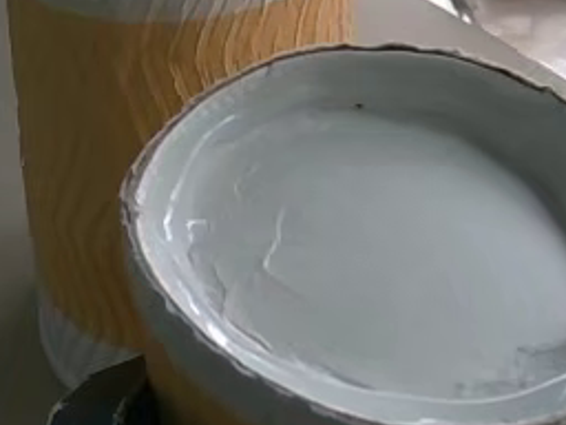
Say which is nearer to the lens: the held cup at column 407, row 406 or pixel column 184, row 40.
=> The held cup at column 407, row 406.
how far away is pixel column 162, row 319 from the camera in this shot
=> ~7.8 centimetres.
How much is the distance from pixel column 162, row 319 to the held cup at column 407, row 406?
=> ~2.3 centimetres.
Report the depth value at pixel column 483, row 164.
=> ~9.3 centimetres.
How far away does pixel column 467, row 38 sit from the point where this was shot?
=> ~26.5 centimetres.
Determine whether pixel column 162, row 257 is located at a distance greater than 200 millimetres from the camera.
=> No.
